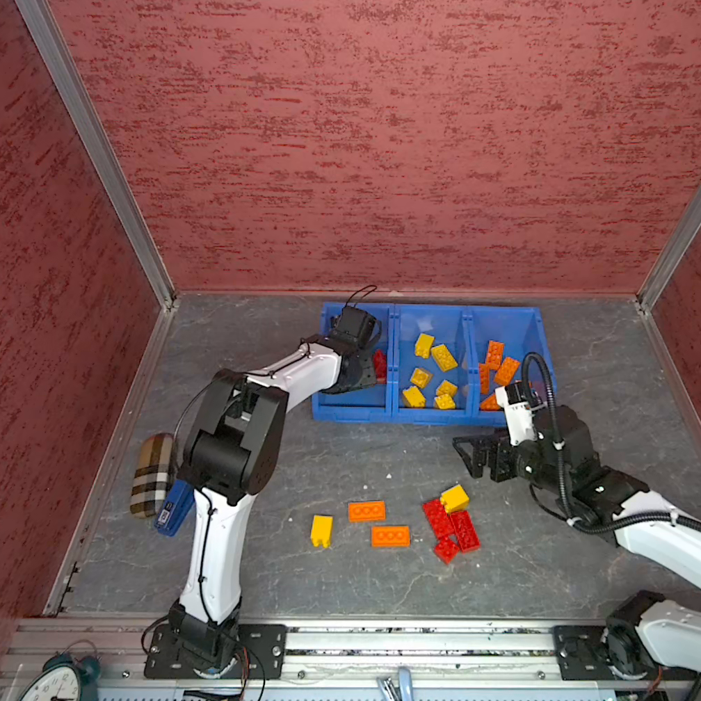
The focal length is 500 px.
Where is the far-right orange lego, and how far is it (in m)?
(496, 348), 1.120 m
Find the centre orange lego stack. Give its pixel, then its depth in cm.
(380, 536), 86.8 cm
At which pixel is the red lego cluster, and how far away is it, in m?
(453, 531), 0.864 m
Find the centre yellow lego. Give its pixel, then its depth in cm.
(455, 498), 89.2 cm
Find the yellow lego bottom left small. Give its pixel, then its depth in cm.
(322, 528), 85.9 cm
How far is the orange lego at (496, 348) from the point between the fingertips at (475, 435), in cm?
31.8
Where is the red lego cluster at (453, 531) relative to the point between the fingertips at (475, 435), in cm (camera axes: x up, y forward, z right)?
-16.7, 1.2, -3.5
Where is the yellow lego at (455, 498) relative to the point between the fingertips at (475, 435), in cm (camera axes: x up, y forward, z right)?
-11.9, 4.0, -2.9
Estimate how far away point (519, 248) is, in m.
1.157
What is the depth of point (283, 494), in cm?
92.4
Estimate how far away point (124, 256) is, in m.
1.099
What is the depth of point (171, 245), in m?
1.170
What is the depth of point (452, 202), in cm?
105.5
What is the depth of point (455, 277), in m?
1.231
